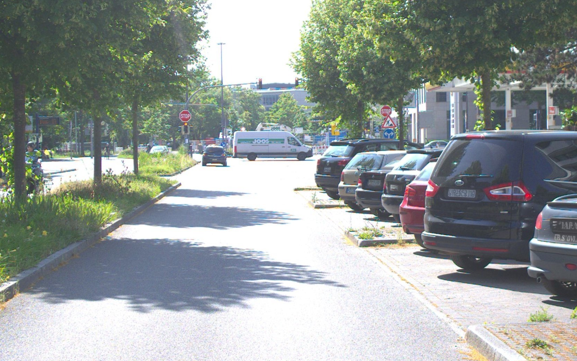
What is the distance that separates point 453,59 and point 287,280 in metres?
7.39

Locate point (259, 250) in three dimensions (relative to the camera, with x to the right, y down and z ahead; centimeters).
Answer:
(-40, 97, 1664)

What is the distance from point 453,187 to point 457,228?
0.52 m

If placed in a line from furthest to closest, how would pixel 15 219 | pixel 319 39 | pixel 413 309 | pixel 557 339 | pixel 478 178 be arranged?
1. pixel 319 39
2. pixel 15 219
3. pixel 478 178
4. pixel 413 309
5. pixel 557 339

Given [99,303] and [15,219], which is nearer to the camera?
[99,303]

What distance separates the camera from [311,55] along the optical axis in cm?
4199

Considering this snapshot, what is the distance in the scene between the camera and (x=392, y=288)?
12519mm

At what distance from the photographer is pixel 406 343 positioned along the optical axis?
9.09m

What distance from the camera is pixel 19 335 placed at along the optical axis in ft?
30.0

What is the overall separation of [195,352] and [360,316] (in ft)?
7.38

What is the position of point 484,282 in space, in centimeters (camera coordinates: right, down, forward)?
(214, 110, 1300)

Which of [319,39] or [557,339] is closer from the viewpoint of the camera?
[557,339]

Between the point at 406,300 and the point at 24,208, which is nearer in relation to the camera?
the point at 406,300

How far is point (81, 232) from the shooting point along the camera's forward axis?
1670cm

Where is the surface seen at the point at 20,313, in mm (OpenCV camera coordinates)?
(-2302, 1135, 10238)

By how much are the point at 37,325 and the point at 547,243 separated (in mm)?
4970

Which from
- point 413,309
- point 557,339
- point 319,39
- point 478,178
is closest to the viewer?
point 557,339

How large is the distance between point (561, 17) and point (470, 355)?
11637mm

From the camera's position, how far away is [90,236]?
1710 centimetres

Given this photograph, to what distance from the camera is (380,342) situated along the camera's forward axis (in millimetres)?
9054

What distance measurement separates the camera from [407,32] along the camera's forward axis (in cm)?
2008

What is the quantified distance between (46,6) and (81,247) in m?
4.77

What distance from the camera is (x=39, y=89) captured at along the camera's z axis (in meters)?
20.7
